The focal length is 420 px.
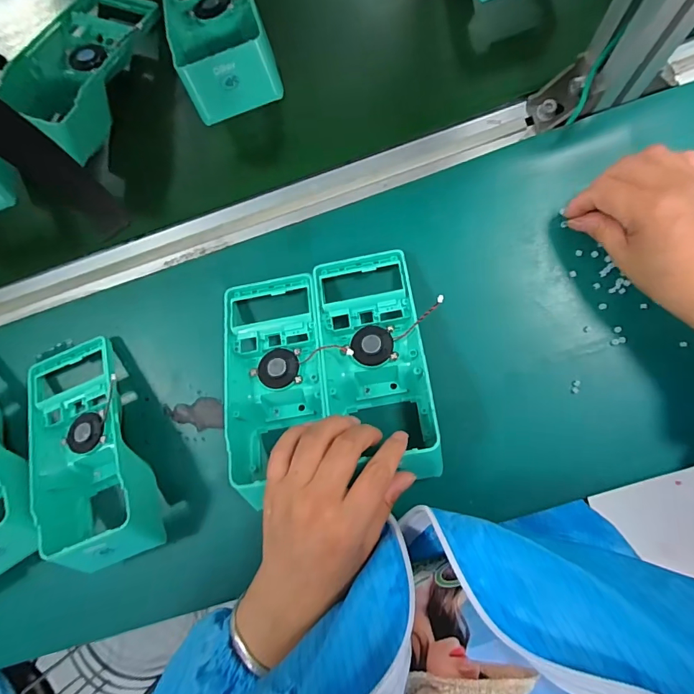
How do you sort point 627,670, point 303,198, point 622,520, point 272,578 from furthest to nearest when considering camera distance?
point 622,520 > point 303,198 > point 272,578 > point 627,670

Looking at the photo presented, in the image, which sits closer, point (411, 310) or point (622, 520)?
point (411, 310)

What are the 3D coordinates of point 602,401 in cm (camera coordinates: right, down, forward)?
(21.2, 4.5, 33.7)

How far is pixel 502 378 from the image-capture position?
34.1 centimetres

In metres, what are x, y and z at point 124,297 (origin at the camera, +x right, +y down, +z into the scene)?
(-0.206, -0.046, 0.410)

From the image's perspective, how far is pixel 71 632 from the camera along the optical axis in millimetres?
403

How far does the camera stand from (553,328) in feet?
1.123

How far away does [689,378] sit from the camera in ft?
1.071

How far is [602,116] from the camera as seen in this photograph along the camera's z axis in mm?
353

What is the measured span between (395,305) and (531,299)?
0.375 feet

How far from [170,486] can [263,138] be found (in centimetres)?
33.5

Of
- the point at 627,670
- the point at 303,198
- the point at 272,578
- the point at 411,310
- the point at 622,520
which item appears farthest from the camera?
the point at 622,520

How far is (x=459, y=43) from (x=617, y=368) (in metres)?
0.322

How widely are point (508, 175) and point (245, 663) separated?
425 mm

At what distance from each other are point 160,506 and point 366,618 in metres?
0.211

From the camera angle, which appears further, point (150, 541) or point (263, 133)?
point (263, 133)

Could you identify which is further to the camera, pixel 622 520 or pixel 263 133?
pixel 622 520

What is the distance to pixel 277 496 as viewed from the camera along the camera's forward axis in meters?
0.284

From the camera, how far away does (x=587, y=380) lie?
1.109 feet

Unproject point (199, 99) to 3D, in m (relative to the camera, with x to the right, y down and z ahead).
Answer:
(-0.125, -0.212, 0.376)

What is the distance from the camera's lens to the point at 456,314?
348mm

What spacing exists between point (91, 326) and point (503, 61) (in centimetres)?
44.9

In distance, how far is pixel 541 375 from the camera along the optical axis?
0.340 m
